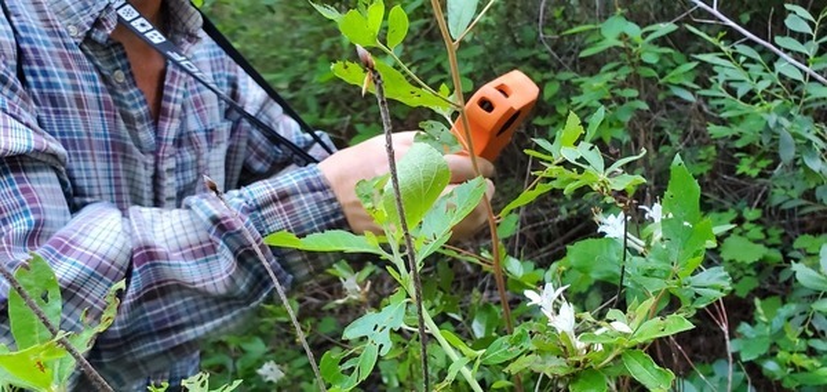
The z-distance from the camera to the large green leaf at x=325, y=242 is 946 millimeters.
